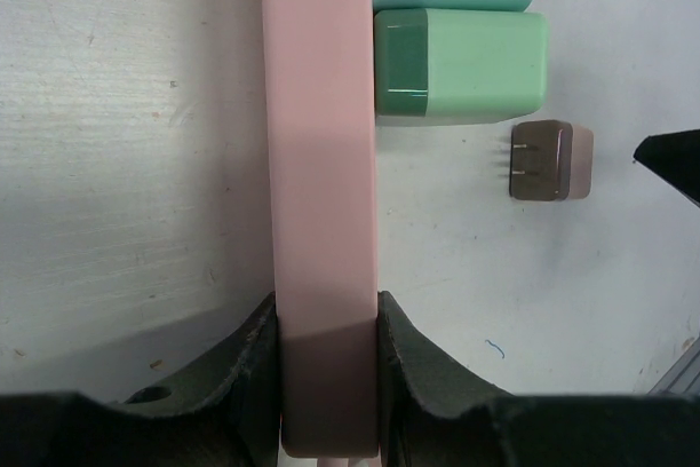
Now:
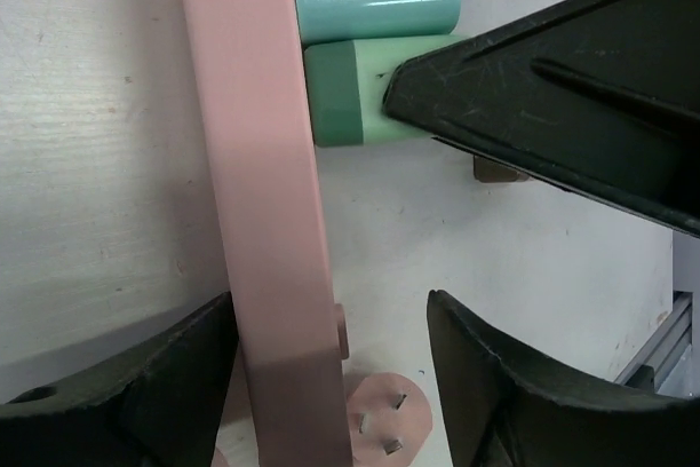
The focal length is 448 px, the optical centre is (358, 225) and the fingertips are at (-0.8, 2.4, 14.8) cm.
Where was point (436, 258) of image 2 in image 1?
[466, 275]
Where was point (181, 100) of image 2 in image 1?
[224, 105]
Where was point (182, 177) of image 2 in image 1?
[221, 185]
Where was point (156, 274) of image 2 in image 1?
[188, 282]
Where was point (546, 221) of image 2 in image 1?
[578, 241]
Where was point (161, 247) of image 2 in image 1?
[196, 255]
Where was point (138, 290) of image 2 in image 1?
[170, 297]
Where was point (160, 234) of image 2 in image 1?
[196, 241]
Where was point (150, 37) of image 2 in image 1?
[198, 41]
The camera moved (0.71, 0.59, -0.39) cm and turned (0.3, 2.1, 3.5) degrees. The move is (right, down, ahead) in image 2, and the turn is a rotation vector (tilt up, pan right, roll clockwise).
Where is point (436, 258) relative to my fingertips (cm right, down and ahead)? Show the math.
Match in image 1: (466, 275)
Lens distortion: small
Corrected for the turn = (466, 275) rotated by (-0.3, -2.1, -3.5) degrees = (452, 271)
Shift in x = 452 - 436 = 16 px
Pixels from centre = 452 - 358 = 94 px
Depth = (focal length * move right - pixels from centre * move ahead) / shift = (448 * 0.71 - 94 * (-0.39)) / 16 = (318.08 - (-36.66)) / 16 = 354.74 / 16 = 22.2 cm
Right of the camera = (x - centre x) * depth / focal length = (436 - 358) * 22.2 / 448 = 3.9 cm
Down from the camera = (y - centre y) * depth / focal length = (258 - 225) * 22.2 / 448 = 1.6 cm
From the fingertips = (right, down, depth) - fingertips = (3.9, 1.6, 22.2) - (-0.8, 2.4, 14.8) = (4.7, -0.8, 7.4) cm
Between the fingers? no
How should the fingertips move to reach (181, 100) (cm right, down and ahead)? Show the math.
Match in image 1: (224, 105)
Lens distortion: small
Corrected for the turn = (224, 105) rotated by (-0.3, -2.1, -3.5) degrees = (199, 115)
Shift in x = 199 - 181 = 18 px
Pixels from centre = 199 - 358 = -159 px
Depth = (focal length * move right - pixels from centre * move ahead) / shift = (448 * 0.71 - (-159) * (-0.39)) / 18 = (318.08 - 62.01) / 18 = 256.07 / 18 = 14.2 cm
Right of the camera = (x - centre x) * depth / focal length = (181 - 358) * 14.2 / 448 = -5.6 cm
Down from the camera = (y - centre y) * depth / focal length = (100 - 225) * 14.2 / 448 = -4.0 cm
From the fingertips = (right, down, depth) - fingertips = (-5.6, -4.0, 14.2) - (-0.8, 2.4, 14.8) = (-4.8, -6.4, -0.6) cm
Between the fingers? no
